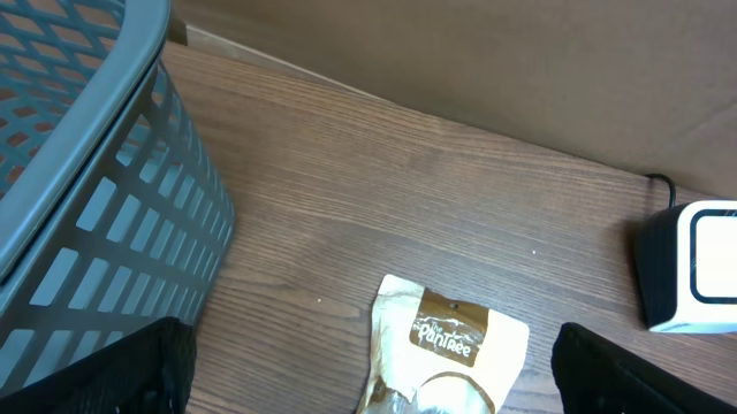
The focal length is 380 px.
How much should the claw move across and up or down to aim at the brown snack bag at 449,345 in meters?
=> Right by 0.076 meters, then down by 0.203 meters
Does the extended centerline of the gripper come within 0.05 meters of the basket at 116,206?
=> No
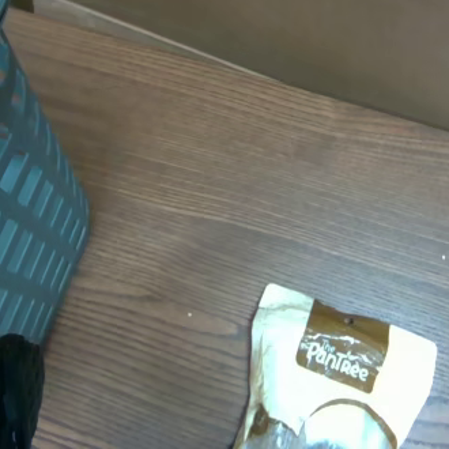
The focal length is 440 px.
How much should the claw move across and up or down to aim at the brown snack bag at 343,368 in meters?
=> Right by 0.076 meters, then down by 0.203 meters
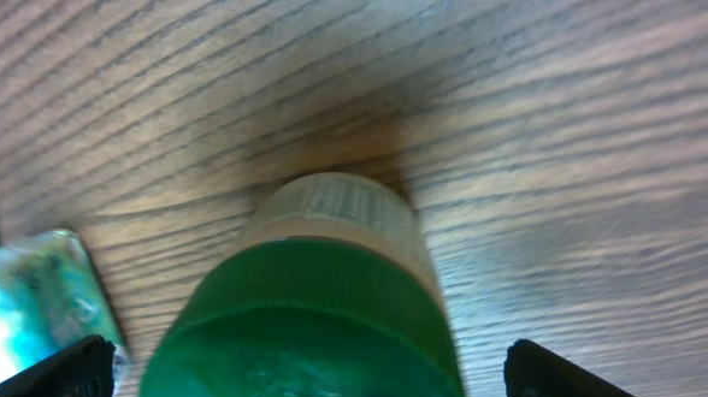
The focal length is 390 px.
How much should the claw move across and up or down to aim at the green ribbed lid at 305,349 in meters?
=> Left by 0.002 meters, then up by 0.020 meters
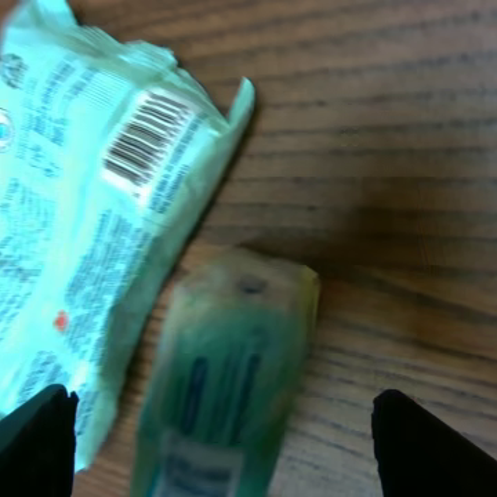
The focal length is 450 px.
How much should the claw move across and up or down to aim at the barcode at 149,133 in meters?
=> Left by 0.022 meters, then up by 0.050 meters
